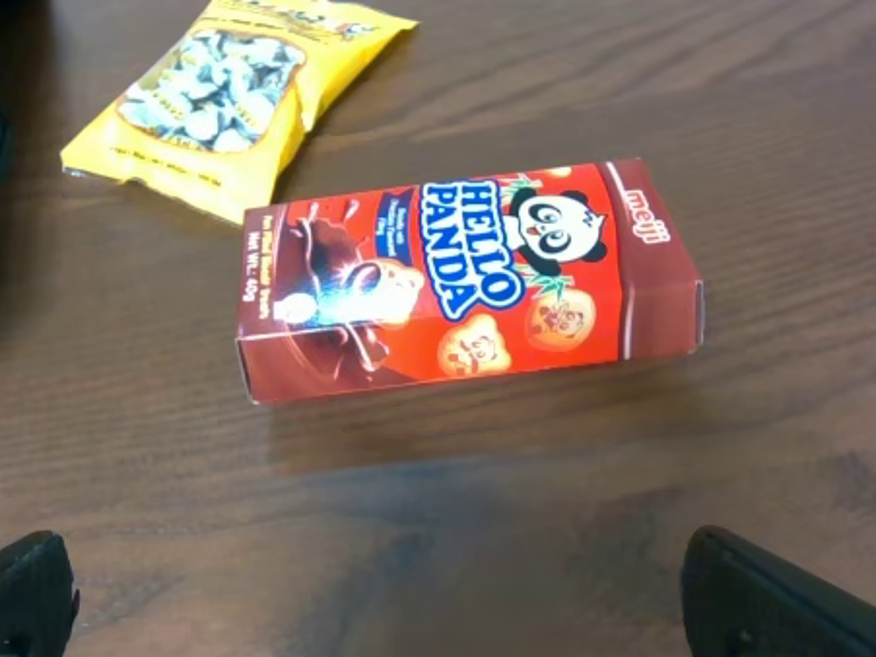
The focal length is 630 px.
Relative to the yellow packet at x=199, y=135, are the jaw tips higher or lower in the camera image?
Lower
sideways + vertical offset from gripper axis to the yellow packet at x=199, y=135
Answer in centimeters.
Left: 7.6 centimetres; up: 4.1 centimetres
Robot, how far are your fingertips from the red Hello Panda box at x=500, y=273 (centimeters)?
About 12.0 centimetres
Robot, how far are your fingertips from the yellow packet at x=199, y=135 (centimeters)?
About 23.7 centimetres
